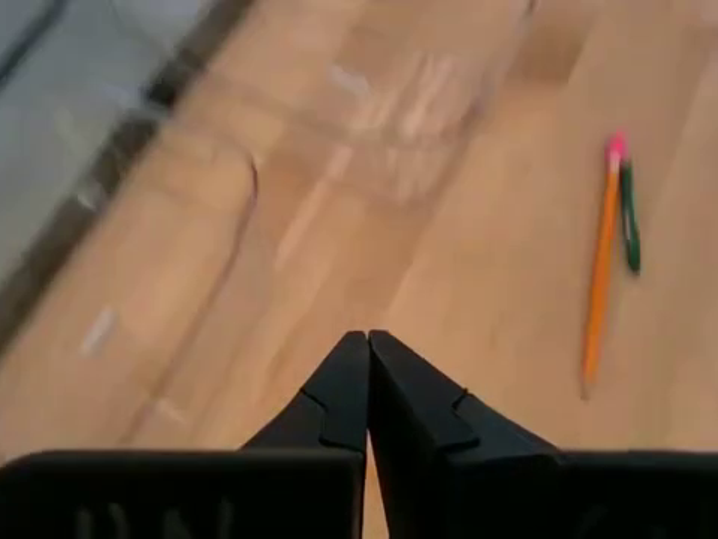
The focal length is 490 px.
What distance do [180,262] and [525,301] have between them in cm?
25.4

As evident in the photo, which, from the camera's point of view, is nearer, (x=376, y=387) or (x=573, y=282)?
(x=376, y=387)

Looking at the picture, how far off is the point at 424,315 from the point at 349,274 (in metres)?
0.061

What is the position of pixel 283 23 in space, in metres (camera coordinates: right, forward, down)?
(-0.069, 0.437, -0.223)

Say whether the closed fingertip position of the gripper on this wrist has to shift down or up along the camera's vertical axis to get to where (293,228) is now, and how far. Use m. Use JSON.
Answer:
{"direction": "up", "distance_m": 0.052}

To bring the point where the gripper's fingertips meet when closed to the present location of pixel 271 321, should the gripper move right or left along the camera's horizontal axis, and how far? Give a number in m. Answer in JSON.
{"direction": "left", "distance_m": 0.065}

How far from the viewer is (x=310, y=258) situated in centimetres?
36.0

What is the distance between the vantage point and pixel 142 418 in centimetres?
32.2

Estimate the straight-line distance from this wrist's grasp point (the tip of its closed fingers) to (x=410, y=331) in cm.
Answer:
23.5

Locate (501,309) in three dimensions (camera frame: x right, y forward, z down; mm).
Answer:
(99, 346, 28)

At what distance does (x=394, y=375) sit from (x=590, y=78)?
41.3cm

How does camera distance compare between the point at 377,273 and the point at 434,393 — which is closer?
the point at 434,393

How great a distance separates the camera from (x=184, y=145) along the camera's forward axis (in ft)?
1.295

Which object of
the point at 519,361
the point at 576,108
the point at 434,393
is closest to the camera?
the point at 434,393

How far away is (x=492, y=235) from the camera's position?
0.365 meters

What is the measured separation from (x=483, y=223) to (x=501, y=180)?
0.040 m

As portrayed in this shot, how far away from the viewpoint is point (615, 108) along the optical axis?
40.0 centimetres

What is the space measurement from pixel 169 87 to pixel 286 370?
0.868 ft

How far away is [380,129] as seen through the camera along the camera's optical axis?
15.64 inches

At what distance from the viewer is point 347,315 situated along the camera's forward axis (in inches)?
13.61

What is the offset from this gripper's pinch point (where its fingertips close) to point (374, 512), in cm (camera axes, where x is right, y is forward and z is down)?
(0.8, 19.2, 13.2)

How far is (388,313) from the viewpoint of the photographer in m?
0.346

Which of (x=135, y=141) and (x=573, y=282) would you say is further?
(x=135, y=141)

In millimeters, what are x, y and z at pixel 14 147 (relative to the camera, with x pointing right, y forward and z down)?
(-300, 397, -106)

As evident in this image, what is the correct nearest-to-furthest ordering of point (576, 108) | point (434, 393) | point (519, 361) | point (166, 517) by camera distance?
point (166, 517) → point (434, 393) → point (519, 361) → point (576, 108)

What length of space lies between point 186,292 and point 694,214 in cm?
37.5

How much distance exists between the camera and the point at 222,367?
13.13 inches
